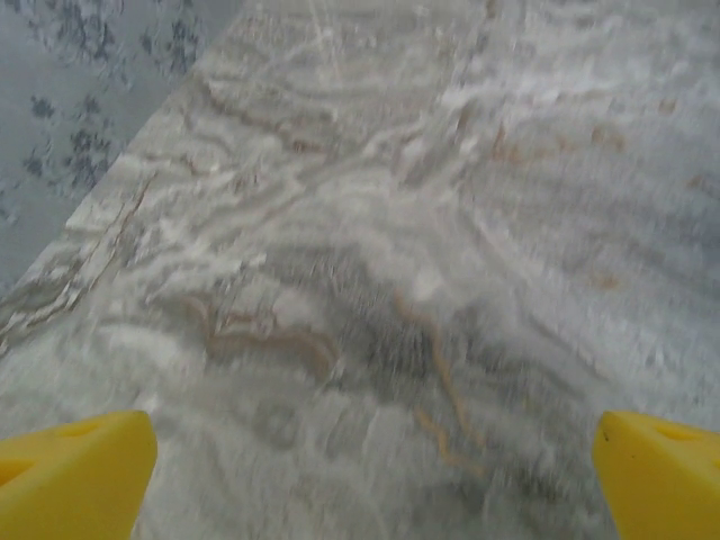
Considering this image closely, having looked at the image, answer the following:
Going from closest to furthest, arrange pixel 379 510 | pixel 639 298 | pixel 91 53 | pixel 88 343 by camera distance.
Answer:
pixel 379 510 < pixel 639 298 < pixel 88 343 < pixel 91 53

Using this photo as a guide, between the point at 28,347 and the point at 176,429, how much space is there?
0.270 feet

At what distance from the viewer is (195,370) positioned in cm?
16.9

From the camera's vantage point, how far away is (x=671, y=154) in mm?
187

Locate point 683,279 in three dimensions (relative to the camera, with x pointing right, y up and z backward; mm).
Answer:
(116, -3, -160)

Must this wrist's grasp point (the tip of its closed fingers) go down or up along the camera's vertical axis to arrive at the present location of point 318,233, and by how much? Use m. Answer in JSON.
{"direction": "up", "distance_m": 0.051}

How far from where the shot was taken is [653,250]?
167mm

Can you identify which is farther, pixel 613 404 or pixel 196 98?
pixel 196 98

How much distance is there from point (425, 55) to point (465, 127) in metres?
0.06

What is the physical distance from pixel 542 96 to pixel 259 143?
0.469 ft

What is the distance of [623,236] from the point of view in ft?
0.56

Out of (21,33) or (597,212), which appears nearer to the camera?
(597,212)

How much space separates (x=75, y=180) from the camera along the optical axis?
10.94 inches

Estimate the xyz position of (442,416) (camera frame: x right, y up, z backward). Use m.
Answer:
(0.026, -0.049, -0.148)

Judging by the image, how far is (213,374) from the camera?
0.548 ft

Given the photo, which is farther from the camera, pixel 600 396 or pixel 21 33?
pixel 21 33

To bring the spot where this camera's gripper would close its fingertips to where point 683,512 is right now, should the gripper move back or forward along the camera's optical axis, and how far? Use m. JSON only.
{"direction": "back", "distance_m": 0.026}

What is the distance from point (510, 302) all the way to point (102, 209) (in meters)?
0.20

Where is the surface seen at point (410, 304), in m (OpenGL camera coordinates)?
(0.017, -0.013, -0.170)

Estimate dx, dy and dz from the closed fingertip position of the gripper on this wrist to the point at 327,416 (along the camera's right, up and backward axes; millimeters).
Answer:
(-14, -16, -61)

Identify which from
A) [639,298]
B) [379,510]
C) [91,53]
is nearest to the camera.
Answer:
[379,510]

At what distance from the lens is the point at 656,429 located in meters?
0.08

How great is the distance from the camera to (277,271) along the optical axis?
0.19 metres

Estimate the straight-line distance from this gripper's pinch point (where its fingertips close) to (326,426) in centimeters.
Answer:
6.4

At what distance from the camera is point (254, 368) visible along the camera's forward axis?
166 millimetres

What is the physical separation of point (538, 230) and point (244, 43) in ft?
0.70
